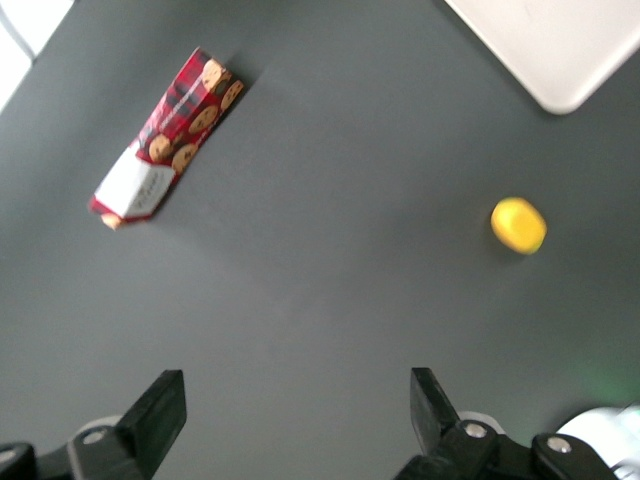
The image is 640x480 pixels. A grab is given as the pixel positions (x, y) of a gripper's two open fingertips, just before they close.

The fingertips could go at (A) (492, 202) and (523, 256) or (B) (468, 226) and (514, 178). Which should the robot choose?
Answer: A

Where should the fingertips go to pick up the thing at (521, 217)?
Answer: [[495, 244], [534, 207]]

